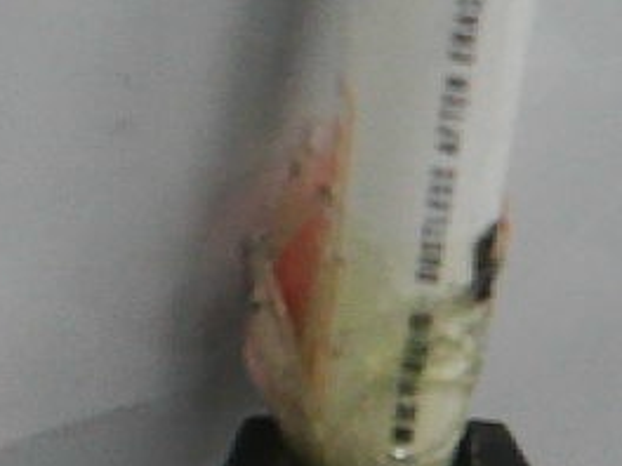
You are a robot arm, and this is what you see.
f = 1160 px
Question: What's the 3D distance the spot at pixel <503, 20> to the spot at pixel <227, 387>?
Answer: approximately 6.4 centimetres

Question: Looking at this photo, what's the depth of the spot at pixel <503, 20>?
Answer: approximately 8.7 centimetres

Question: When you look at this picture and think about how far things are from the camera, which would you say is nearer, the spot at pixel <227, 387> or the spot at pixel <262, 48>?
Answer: the spot at pixel <262, 48>

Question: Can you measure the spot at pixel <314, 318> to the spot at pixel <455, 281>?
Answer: approximately 1.5 centimetres

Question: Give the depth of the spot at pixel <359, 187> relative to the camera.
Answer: approximately 9.4 centimetres

